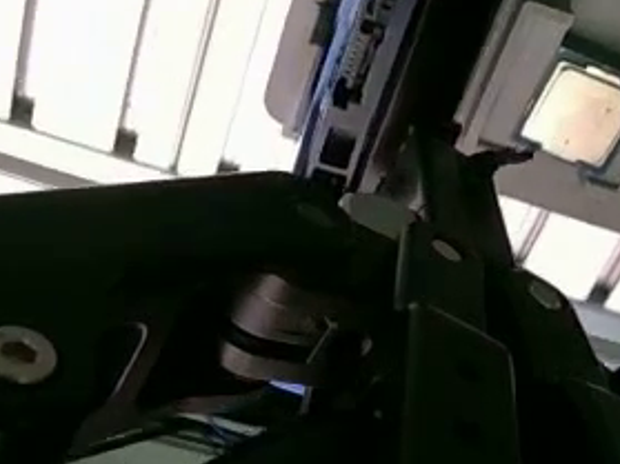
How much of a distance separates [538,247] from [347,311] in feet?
0.823

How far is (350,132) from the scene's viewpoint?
6.26 inches

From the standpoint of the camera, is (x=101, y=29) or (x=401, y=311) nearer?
(x=401, y=311)

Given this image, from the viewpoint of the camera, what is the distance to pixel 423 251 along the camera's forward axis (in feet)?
0.386

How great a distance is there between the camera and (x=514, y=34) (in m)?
0.284

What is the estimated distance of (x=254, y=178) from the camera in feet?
0.379

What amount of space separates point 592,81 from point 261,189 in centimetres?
20.5

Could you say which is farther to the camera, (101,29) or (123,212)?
(101,29)

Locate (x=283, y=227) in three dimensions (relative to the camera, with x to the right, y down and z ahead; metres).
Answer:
(-0.003, 0.000, 0.108)

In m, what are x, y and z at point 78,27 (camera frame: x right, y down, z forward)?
(-0.081, -0.072, 0.318)

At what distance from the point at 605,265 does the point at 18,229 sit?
0.976ft

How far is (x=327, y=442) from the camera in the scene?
0.084 meters

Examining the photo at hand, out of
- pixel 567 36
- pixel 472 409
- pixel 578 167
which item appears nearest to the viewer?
pixel 472 409

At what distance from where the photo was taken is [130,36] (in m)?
0.317

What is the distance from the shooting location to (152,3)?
31.0 centimetres

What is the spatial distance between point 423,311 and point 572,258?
263 mm

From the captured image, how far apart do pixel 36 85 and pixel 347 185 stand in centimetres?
20.5

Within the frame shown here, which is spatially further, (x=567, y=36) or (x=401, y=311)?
(x=567, y=36)

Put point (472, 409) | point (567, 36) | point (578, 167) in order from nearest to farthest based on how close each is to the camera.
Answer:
point (472, 409) → point (567, 36) → point (578, 167)

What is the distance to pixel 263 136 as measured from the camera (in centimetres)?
33.3

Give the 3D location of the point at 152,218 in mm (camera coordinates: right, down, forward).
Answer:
(-17, -1, 99)

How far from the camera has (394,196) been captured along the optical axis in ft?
0.500

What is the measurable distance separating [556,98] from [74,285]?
23.7cm
